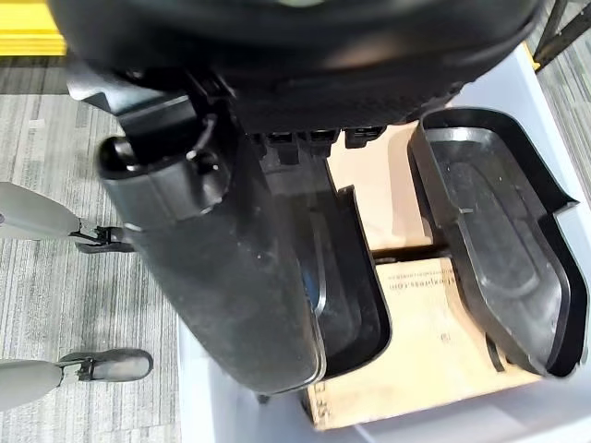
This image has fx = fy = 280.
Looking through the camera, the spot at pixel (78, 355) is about 61.1 centimetres away.
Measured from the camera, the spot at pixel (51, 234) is 52.9 centimetres away.
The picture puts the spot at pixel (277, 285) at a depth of 6.8 centimetres.
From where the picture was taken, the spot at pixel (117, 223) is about 71.9 centimetres away.
